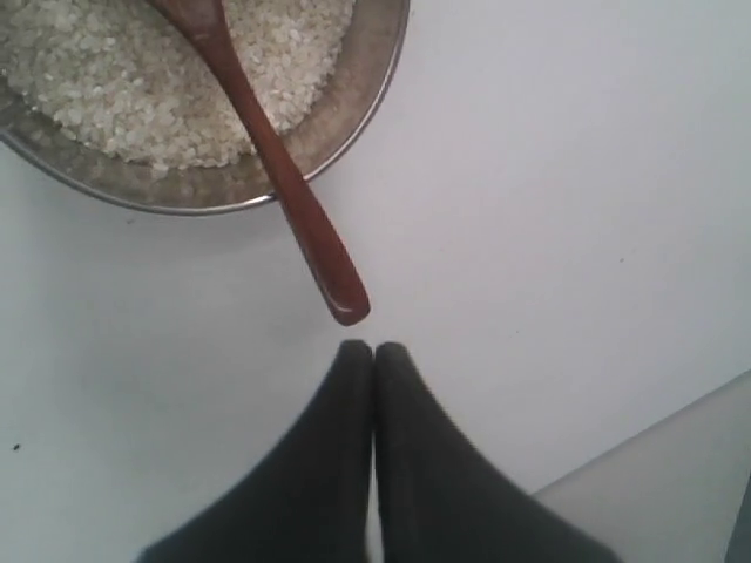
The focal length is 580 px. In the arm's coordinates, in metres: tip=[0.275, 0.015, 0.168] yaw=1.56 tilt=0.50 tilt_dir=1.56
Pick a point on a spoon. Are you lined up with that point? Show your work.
Spoon: at (283, 176)
Going straight down, the gripper lands at: (186, 205)
Offset right in the image ≈ 0.017 m
Offset up in the image ≈ 0.029 m
Image right, in the arm's axes = (cos(yaw), sin(yaw)) = (cos(1.56), sin(1.56)) = (0.011, 1.000)
Image up, in the arm's axes = (-sin(yaw), cos(yaw)) = (-1.000, 0.011)
Move = offset right * image right + offset up * image up = 0.017 * (0.011, 1.000) + 0.029 * (-1.000, 0.011) = (-0.029, 0.017) m
New position = tip + move = (0.275, 0.015) + (-0.029, 0.017) = (0.246, 0.032) m
Distance to move = sqrt((-0.029)^2 + 0.017^2) = 0.034 m
Lined up (within 0.02 m)? 0.034 >= 0.02, so no
